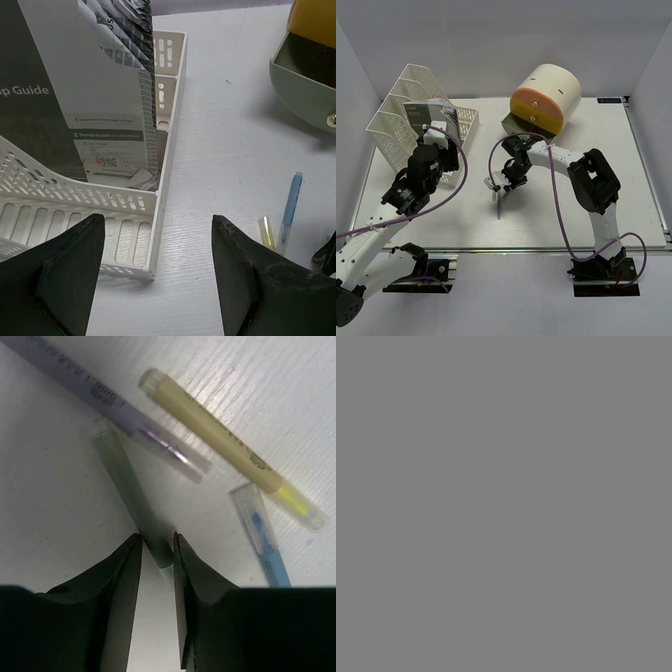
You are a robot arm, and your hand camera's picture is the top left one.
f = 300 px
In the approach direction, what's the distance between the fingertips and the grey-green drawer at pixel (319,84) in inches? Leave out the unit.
10.0
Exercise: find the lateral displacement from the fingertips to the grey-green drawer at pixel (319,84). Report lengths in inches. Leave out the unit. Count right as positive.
7.6
